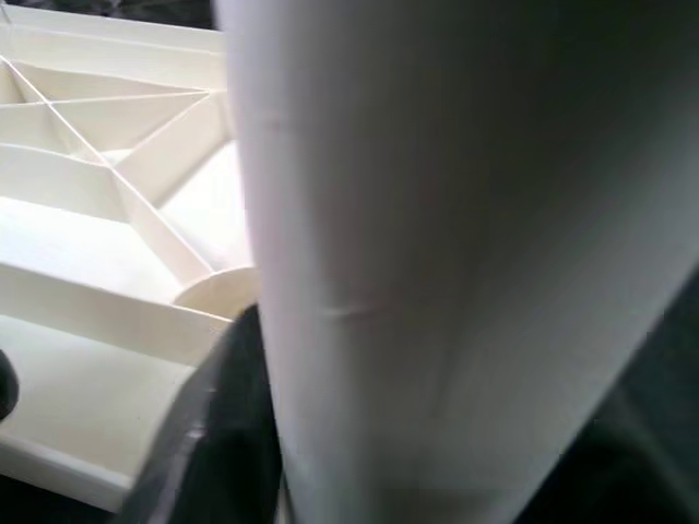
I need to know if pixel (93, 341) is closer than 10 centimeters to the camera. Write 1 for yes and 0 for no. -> 0
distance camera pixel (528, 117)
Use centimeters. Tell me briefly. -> From the lens, pixel (528, 117) is about 3.9 centimeters away.
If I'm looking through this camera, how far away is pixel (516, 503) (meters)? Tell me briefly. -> Along the camera's viewing axis, pixel (516, 503) is 0.061 meters out.
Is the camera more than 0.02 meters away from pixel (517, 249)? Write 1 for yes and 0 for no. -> 1
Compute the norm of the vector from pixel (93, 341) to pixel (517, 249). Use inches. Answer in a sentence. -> A straight line from pixel (93, 341) to pixel (517, 249) would be 6.0 inches long.
